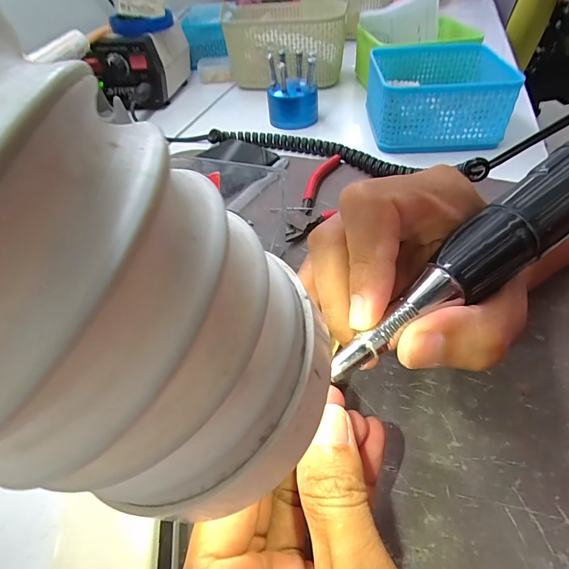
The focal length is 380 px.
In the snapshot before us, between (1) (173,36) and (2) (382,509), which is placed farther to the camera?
(1) (173,36)

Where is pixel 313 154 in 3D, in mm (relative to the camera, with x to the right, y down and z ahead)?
(30, -135, 397)

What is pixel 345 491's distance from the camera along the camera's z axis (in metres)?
0.107

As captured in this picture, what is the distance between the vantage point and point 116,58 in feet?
1.566

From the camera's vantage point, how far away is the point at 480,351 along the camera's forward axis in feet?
0.394

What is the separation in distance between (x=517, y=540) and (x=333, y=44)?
1.783 feet

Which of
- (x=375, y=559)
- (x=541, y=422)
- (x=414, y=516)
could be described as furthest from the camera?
(x=541, y=422)

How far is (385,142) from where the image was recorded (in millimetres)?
384

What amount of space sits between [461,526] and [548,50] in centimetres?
173.5

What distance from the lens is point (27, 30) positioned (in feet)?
1.919

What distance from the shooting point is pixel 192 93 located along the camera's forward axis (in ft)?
1.910

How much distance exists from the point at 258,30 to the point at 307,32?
0.062 meters

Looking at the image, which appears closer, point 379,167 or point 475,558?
point 475,558

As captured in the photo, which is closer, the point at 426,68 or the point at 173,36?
the point at 426,68

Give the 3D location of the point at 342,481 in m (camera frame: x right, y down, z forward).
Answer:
(0.017, 0.058, 0.110)

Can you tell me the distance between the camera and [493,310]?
130mm

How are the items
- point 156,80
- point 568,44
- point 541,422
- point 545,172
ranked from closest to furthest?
point 545,172
point 541,422
point 156,80
point 568,44

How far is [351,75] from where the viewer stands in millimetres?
562

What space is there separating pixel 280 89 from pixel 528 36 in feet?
2.225

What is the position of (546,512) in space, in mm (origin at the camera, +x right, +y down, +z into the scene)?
(111, 96, 156)

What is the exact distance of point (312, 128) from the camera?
17.72 inches

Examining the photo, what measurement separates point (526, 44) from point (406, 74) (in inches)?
22.33
